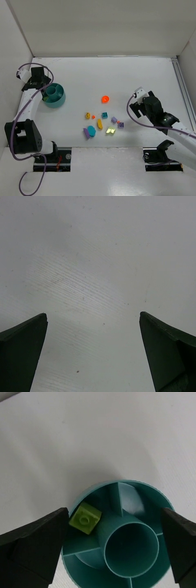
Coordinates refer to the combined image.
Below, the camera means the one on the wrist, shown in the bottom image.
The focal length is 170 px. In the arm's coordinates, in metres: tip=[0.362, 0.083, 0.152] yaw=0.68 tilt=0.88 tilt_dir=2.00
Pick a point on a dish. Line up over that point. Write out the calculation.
Dish: pixel (129, 584)
Where the gripper would land: (93, 499)
Error right in the picture ~ 0.034 m
Error up in the picture ~ -0.102 m
Picture right, in the arm's axes = (cos(yaw), sin(yaw)) = (cos(0.68), sin(0.68)) = (0.778, 0.629)
Picture up, in the arm's axes = (-sin(yaw), cos(yaw)) = (-0.629, 0.778)
Move = error right * picture right + error up * picture up = 0.034 * (0.778, 0.629) + (-0.102) * (-0.629, 0.778) = (0.091, -0.058) m
Goal = tip + move = (0.362, 0.083) + (0.091, -0.058) = (0.453, 0.025) m
Distance to move = sqrt(0.091**2 + (-0.058)**2) = 0.108 m
Lined up to begin with (within 0.02 m)? 0.108 >= 0.02, so no
